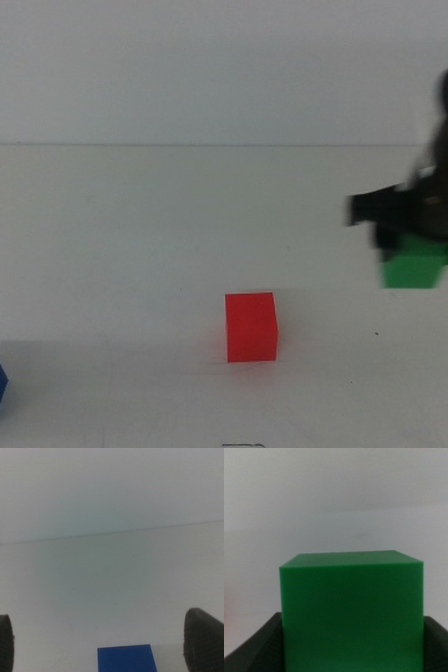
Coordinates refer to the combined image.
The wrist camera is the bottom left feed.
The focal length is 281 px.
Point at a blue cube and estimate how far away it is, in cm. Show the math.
Pixel: (126, 658)
Opposite edges: (97, 660), (153, 657)
Apparent size = sqrt((153 - 97)^2 + (660 - 657)^2) = 56 px
Real size ≈ 5.0 cm
Depth = focal length * real size / apparent size = 281 * 5.0 / 56 = 25.1 cm
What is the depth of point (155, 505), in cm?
59.4
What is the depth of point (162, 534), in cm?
60.1
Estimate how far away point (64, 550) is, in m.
0.585
